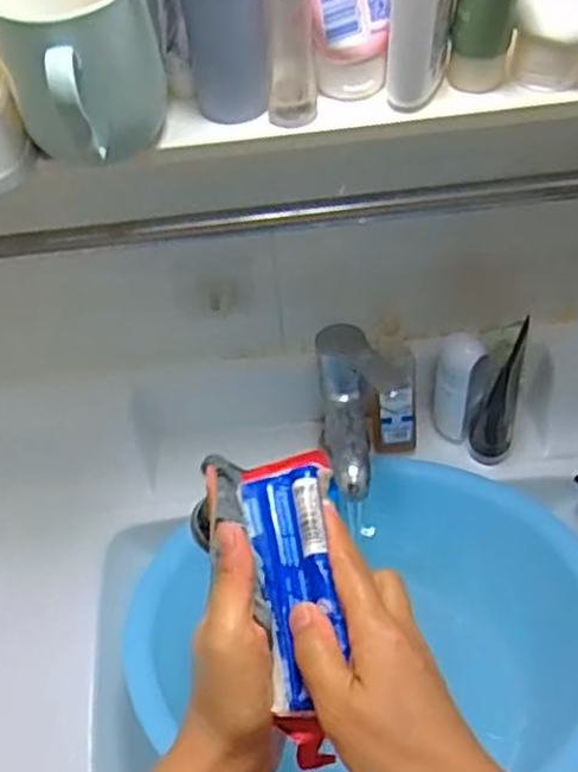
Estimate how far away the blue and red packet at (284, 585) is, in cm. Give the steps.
Endpoints: (282, 459), (320, 768)
Actual span ≈ 15.2 cm
Apparent span = √((320 − 282)² + (768 − 459)²) = 311 px
Focal length ≈ 780 px
Depth = focal length × actual span ÷ apparent span = 780 × 15.2 ÷ 311 = 38.1 cm
